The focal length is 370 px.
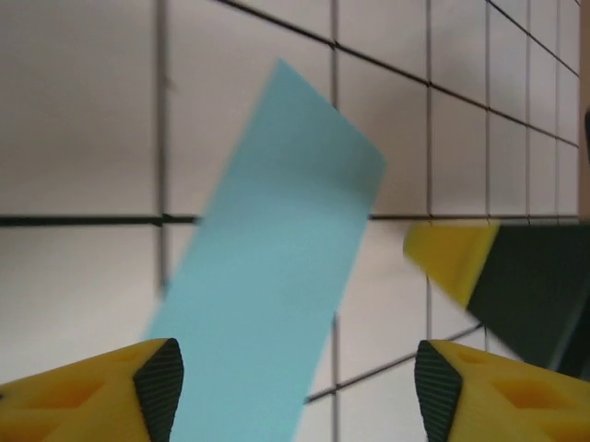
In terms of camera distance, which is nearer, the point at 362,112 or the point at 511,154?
the point at 362,112

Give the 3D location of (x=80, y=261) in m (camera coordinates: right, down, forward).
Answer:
(-0.077, 0.014, 0.130)

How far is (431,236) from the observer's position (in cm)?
15.6

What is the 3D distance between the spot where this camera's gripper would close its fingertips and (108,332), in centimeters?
8.3

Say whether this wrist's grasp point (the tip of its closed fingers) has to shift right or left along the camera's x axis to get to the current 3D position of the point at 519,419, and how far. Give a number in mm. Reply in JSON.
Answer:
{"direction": "right", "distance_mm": 35}

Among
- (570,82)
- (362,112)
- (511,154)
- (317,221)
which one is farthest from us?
(570,82)

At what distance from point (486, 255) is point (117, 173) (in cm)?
14.0

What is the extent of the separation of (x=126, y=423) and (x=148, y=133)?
0.109m

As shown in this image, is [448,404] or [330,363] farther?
[330,363]

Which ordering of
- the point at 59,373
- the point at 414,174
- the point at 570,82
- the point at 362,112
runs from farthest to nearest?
the point at 570,82
the point at 414,174
the point at 362,112
the point at 59,373

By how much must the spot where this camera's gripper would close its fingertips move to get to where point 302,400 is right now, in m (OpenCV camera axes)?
(0.004, 0.062, 0.103)

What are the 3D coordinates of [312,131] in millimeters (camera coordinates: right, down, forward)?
(10, -50, 199)

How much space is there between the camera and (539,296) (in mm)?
124

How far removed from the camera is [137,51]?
142 millimetres

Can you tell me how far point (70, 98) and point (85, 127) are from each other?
1.0 centimetres

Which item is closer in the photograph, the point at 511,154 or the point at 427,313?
the point at 427,313

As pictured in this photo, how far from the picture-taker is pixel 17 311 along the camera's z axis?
4.69 inches

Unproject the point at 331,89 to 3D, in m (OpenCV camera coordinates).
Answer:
(0.022, -0.076, 0.208)

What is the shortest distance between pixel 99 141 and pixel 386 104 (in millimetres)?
177

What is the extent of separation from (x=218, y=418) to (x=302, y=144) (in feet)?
0.461

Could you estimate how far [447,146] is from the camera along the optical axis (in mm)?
289

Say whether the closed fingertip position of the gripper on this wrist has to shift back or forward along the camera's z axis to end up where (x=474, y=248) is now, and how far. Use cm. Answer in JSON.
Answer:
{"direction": "forward", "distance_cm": 4.0}

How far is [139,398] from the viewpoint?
0.075 meters

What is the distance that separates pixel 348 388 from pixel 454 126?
0.218m

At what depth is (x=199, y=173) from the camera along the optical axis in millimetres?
159

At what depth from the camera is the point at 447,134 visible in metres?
0.289

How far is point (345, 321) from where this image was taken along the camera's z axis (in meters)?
0.217
